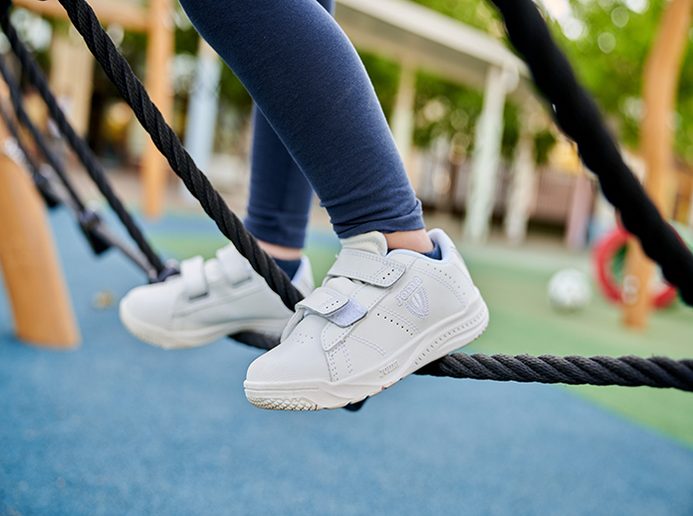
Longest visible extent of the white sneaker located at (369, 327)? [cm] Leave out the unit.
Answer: 18.2
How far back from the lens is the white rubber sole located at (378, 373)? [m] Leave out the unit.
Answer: 0.569
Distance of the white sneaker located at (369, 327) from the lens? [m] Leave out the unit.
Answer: 0.576
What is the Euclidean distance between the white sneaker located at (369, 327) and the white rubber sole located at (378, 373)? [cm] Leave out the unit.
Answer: 3.3
